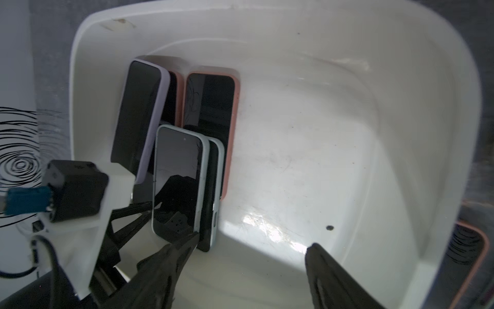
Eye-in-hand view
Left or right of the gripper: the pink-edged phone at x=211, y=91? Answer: Left.
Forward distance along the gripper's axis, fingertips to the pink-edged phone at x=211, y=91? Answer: 15.1 cm.
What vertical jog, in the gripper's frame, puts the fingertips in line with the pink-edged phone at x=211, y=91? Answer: Up: 5.8 cm.
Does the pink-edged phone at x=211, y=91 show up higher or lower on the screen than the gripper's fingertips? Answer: Higher.
